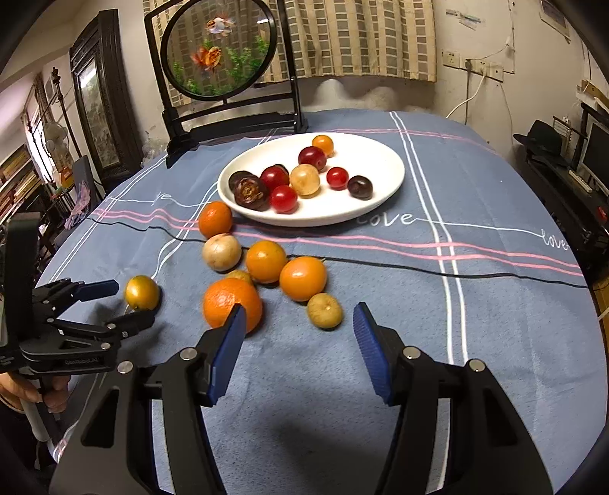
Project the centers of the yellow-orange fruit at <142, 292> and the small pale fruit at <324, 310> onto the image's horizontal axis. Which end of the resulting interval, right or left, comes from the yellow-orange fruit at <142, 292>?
left

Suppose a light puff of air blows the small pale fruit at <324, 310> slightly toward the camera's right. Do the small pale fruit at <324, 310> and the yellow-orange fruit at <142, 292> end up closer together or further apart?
further apart

